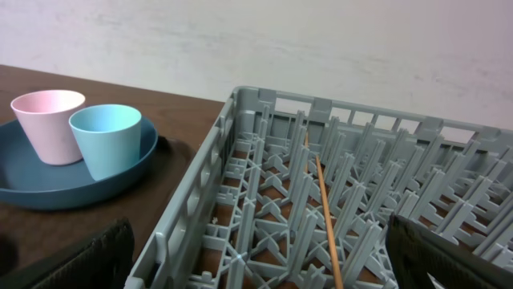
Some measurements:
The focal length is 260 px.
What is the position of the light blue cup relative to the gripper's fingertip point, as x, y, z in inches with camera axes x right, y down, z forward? (-7.6, -2.4, 9.5)
